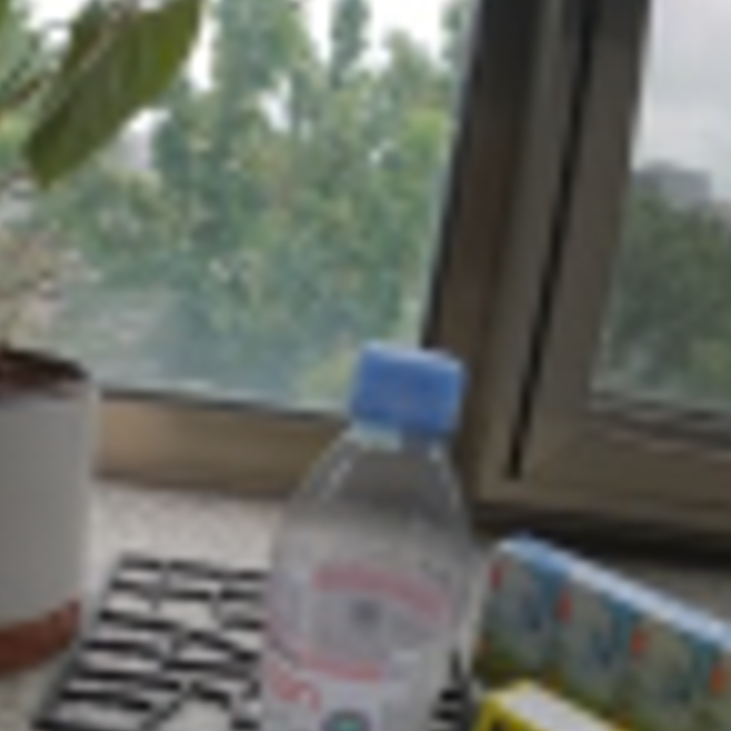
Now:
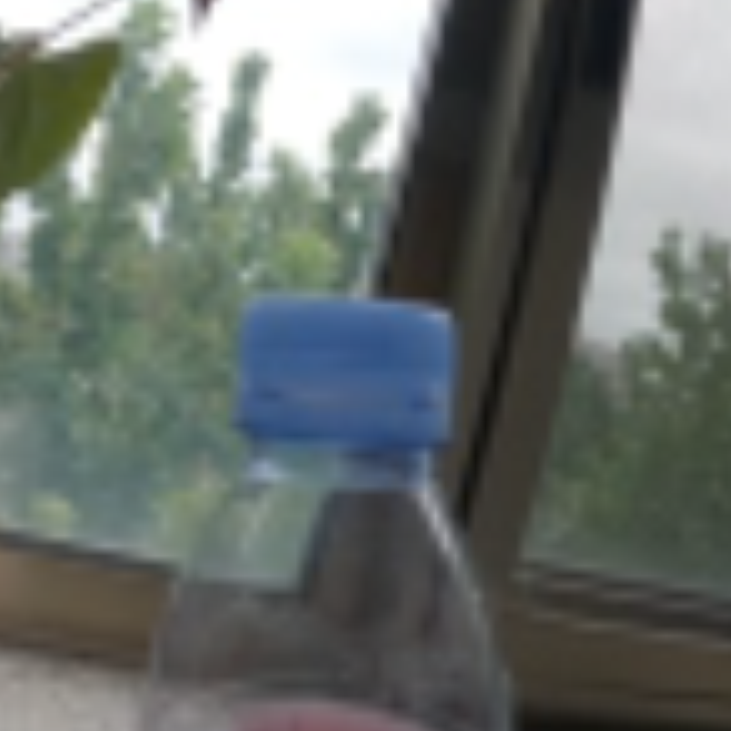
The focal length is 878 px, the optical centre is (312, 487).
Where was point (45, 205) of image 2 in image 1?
[165, 106]
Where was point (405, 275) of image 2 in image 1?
[475, 158]
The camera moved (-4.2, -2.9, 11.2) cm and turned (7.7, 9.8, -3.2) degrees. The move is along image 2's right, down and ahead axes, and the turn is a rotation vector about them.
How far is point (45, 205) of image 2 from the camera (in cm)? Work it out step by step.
Same point in image 1: (165, 106)
Lens distortion: too large to triangulate
Depth by eye ≈ 65.1 cm
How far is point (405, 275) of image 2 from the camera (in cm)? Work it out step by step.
Same point in image 1: (475, 158)
Lens distortion: too large to triangulate
Depth by eye ≈ 69.5 cm
